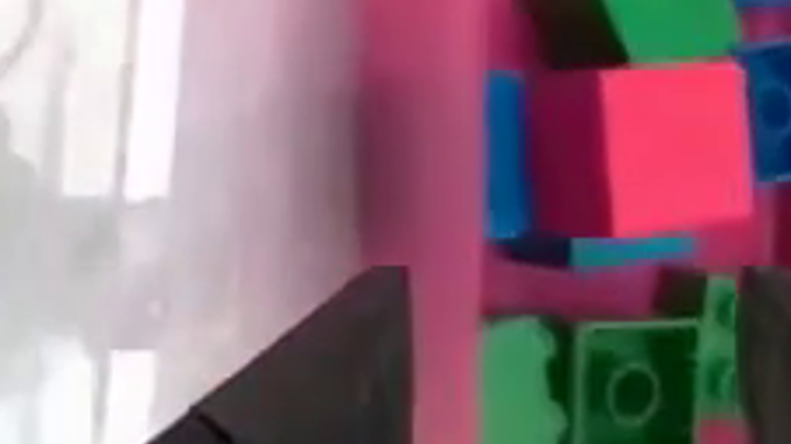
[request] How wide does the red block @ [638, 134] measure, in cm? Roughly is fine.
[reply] 3 cm.
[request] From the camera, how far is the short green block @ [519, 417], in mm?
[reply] 228 mm.
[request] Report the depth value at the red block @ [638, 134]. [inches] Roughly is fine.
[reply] 8 in.
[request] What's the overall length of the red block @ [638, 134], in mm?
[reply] 41 mm.
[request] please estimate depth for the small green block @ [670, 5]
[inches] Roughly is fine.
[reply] 9 in.
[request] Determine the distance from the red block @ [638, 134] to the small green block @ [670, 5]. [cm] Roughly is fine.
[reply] 4 cm.
